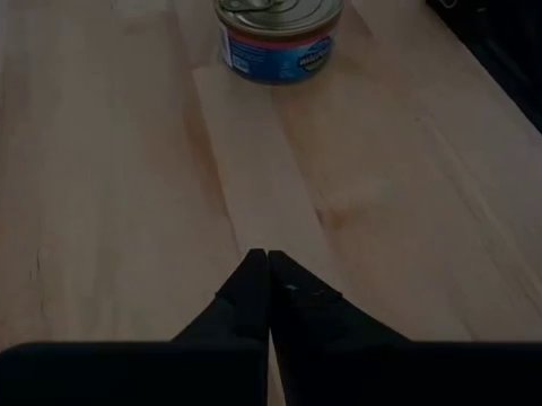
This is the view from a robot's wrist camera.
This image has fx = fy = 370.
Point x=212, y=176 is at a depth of 218 mm.
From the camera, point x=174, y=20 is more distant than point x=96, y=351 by 257 mm.
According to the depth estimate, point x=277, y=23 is 224 mm from the camera.
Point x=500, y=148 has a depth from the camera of 233 mm.
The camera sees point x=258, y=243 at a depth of 198 mm.
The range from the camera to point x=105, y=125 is 235 mm.
